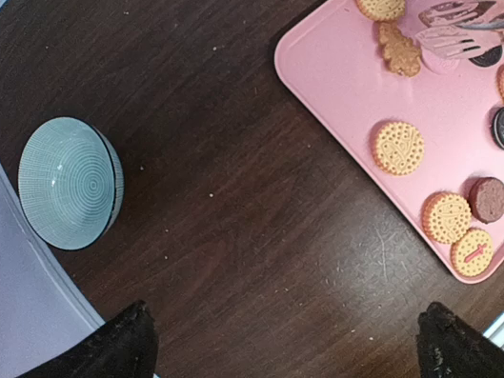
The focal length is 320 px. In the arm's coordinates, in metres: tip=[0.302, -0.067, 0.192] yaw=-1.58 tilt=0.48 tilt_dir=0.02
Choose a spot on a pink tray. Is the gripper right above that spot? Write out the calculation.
Pink tray: pixel (329, 61)
Going straight down, the gripper lands at: (291, 232)
Gap right in the picture ≈ 0.035 m
Gap up in the picture ≈ 0.151 m
Picture right, in the arm's axes = (cos(yaw), sin(yaw)) = (cos(-1.58), sin(-1.58)) = (-0.009, -1.000)
Picture up, in the arm's axes = (-sin(yaw), cos(yaw)) = (1.000, -0.009)
Move = gap right × picture right + gap up × picture up = 0.035 × (-0.009, -1.000) + 0.151 × (1.000, -0.009) = (0.151, -0.036) m
Target = tip + move = (0.302, -0.067) + (0.151, -0.036) = (0.453, -0.103) m
Distance to move = √(0.151² + (-0.036)²) = 0.155 m
Lined up (within 0.02 m)? 0.155 ≥ 0.02, so no
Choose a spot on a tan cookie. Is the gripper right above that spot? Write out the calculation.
Tan cookie: pixel (399, 142)
Going straight down, the gripper lands at: (291, 232)
Gap right in the picture ≈ 0.094 m
Gap up in the picture ≈ 0.078 m
Picture right, in the arm's axes = (cos(yaw), sin(yaw)) = (cos(-1.58), sin(-1.58)) = (-0.009, -1.000)
Picture up, in the arm's axes = (-sin(yaw), cos(yaw)) = (1.000, -0.009)
Move = gap right × picture right + gap up × picture up = 0.094 × (-0.009, -1.000) + 0.078 × (1.000, -0.009) = (0.077, -0.095) m
Target = tip + move = (0.302, -0.067) + (0.077, -0.095) = (0.379, -0.162) m
Distance to move = √(0.077² + (-0.095)²) = 0.122 m
Lined up (within 0.02 m)? 0.122 ≥ 0.02, so no
